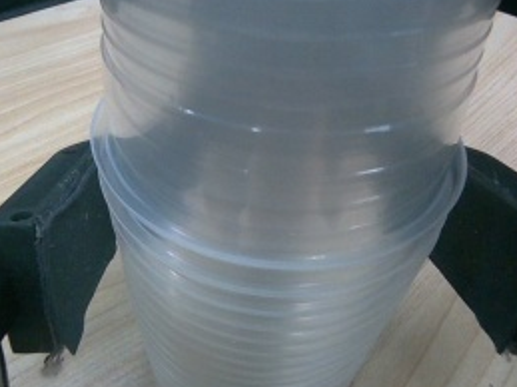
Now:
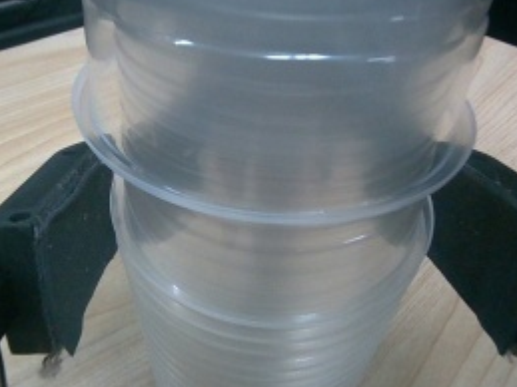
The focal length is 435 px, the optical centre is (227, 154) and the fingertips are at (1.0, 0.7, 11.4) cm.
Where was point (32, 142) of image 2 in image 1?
[20, 118]
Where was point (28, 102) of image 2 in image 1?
[16, 77]
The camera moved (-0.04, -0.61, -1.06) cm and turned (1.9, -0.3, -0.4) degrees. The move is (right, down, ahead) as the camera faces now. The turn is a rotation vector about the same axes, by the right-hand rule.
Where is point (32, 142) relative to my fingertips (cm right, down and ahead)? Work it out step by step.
Match in image 1: (20, 118)
Lens distortion: small
With the camera's turn undone = (20, 118) rotated by (-1.9, 0.3, 0.4) degrees = (23, 131)
Parallax in y = 131 - 142 = -11 px
Pixels from centre = 131 - 154 = -23 px
Depth = (focal length * move down - pixels from centre * move ahead) / parallax = (435 * (-0.61) - (-23) * (-1.06)) / (-11) = (-265.35 - 24.38) / (-11) = -289.73 / (-11) = 26.3 cm
Right of the camera = (x - centre x) * depth / focal length = (32 - 227) * 26.3 / 435 = -11.8 cm
Down from the camera = (y - centre y) * depth / focal length = (142 - 154) * 26.3 / 435 = -0.7 cm
Offset = (right, down, depth) - fingertips = (-11.8, -0.7, 26.3) - (1.0, 0.7, 11.4) = (-12.8, -1.4, 14.9) cm
Is that point where the fingertips would close? no
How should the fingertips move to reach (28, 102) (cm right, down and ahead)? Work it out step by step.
Match in image 1: (16, 77)
Lens distortion: small
With the camera's turn undone = (16, 77) rotated by (-1.9, 0.3, 0.4) degrees = (20, 91)
Parallax in y = 91 - 102 = -11 px
Pixels from centre = 91 - 154 = -63 px
Depth = (focal length * move down - pixels from centre * move ahead) / parallax = (435 * (-0.61) - (-63) * (-1.06)) / (-11) = (-265.35 - 66.78) / (-11) = -332.13 / (-11) = 30.2 cm
Right of the camera = (x - centre x) * depth / focal length = (28 - 227) * 30.2 / 435 = -13.8 cm
Down from the camera = (y - centre y) * depth / focal length = (102 - 154) * 30.2 / 435 = -3.6 cm
Offset = (right, down, depth) - fingertips = (-13.8, -3.6, 30.2) - (1.0, 0.7, 11.4) = (-14.8, -4.3, 18.8) cm
Is that point where the fingertips would close? no
